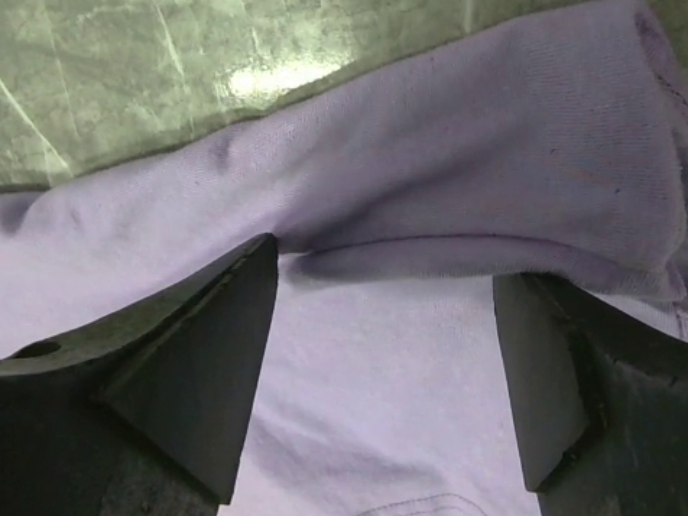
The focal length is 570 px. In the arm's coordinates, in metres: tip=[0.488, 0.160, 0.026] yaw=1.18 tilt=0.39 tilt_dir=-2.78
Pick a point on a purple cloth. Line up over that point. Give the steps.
Purple cloth: pixel (538, 143)
Going straight down, the gripper lands at: (388, 236)
Gap right in the picture ≈ 0.035 m
Gap up in the picture ≈ 0.034 m
Picture right, in the arm's axes = (cos(yaw), sin(yaw)) = (cos(1.18), sin(1.18)) = (0.381, 0.925)
Picture up, in the arm's axes = (-sin(yaw), cos(yaw)) = (-0.925, 0.381)
Move = gap right × picture right + gap up × picture up = 0.035 × (0.381, 0.925) + 0.034 × (-0.925, 0.381) = (-0.018, 0.045) m
Target = tip + move = (0.488, 0.160) + (-0.018, 0.045) = (0.470, 0.205) m
Length of the move = √((-0.018)² + 0.045²) = 0.048 m
Lined up already (within 0.02 m)? 0.048 ≥ 0.02, so no
